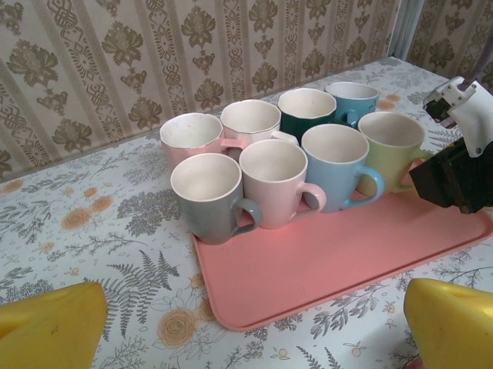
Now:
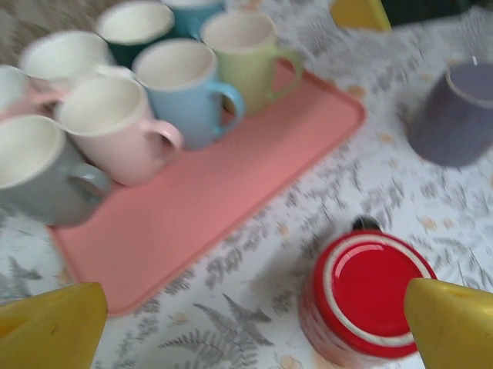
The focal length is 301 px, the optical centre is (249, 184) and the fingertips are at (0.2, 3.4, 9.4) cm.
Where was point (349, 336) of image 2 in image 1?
out of view
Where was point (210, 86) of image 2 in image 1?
[359, 167]
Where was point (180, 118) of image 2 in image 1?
[326, 186]
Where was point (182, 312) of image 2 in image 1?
[286, 349]
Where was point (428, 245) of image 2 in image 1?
out of view
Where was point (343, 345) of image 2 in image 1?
out of view
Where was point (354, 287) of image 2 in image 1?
out of view
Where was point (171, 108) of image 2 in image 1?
[322, 176]
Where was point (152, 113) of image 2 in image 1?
[305, 176]
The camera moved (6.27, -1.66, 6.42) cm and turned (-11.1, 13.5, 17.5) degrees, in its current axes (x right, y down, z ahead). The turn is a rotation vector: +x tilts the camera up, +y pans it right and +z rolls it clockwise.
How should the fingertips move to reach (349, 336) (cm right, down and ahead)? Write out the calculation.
Same point in image 1: out of view, so can't triangulate
Depth by eye ≈ 17.6 cm
Right of the camera = (x - centre x) × depth / focal length = (349 - 249) × 17.6 / 301 = 5.8 cm
Down from the camera = (y - centre y) × depth / focal length = (336 - 184) × 17.6 / 301 = 8.9 cm
Offset = (right, down, depth) - fingertips = (5.8, 8.9, 17.6) - (0.2, 3.4, 9.4) = (5.6, 5.5, 8.2) cm
Between the fingers? no
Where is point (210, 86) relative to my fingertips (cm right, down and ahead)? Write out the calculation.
Same point in image 1: (359, 167)
Lens distortion: small
Without the rotation = (359, 167) rotated by (11.1, -13.5, -17.5) degrees = (269, 89)
Shift in x = 269 - 210 = 59 px
Pixels from centre = 269 - 249 = 20 px
Depth = (focal length × move right - pixels from centre × move ahead) / shift = (301 × 6.27 - 20 × 6.42) / 59 = (1887.27 - 128.4) / 59 = 1758.87 / 59 = 29.8 cm
Right of the camera = (x - centre x) × depth / focal length = (210 - 249) × 29.8 / 301 = -3.9 cm
Down from the camera = (y - centre y) × depth / focal length = (86 - 184) × 29.8 / 301 = -9.7 cm
Offset = (right, down, depth) - fingertips = (-3.9, -9.7, 29.8) - (0.2, 3.4, 9.4) = (-4.1, -13.1, 20.4) cm
Between the fingers? no
